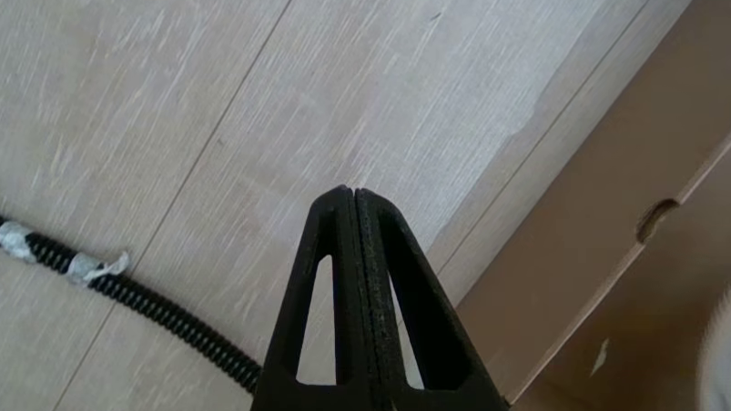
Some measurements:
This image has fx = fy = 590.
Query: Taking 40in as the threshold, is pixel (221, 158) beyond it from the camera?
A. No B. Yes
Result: A
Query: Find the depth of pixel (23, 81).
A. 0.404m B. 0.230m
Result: A
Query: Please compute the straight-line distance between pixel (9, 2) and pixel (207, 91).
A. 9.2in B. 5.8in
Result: B
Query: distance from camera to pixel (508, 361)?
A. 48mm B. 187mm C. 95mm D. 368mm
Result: D
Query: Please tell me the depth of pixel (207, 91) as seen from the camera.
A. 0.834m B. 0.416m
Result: B
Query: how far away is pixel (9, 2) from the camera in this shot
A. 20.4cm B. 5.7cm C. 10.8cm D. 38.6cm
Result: D
